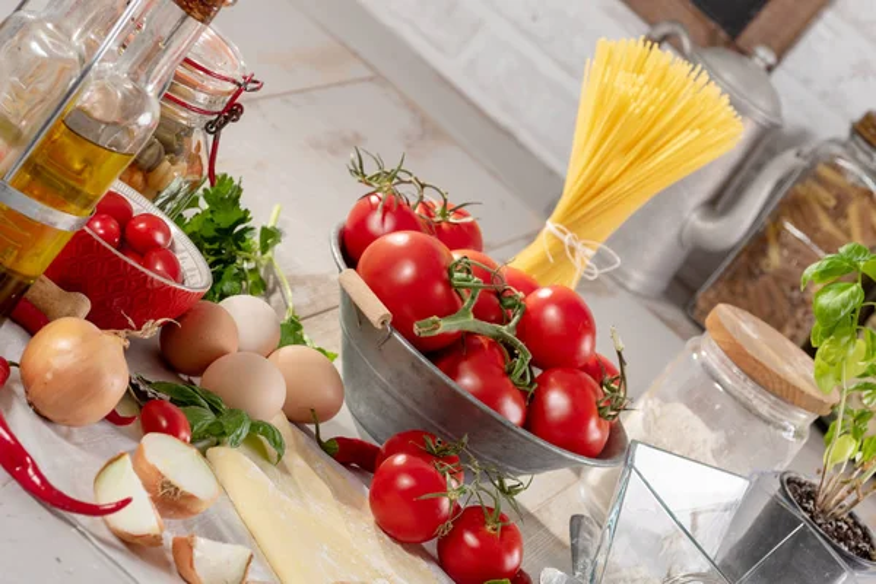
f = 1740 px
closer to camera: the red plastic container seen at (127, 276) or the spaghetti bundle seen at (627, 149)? I'd say the red plastic container.
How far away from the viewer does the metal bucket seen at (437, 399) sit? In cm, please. It's 118.7 centimeters away.
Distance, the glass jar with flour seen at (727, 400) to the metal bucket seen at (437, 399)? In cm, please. Around 31.3 centimeters.
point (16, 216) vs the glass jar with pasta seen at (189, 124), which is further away Looks like the glass jar with pasta seen at (189, 124).
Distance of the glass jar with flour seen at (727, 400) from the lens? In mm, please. That's 1395 millimeters.
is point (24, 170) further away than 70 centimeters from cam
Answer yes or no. yes
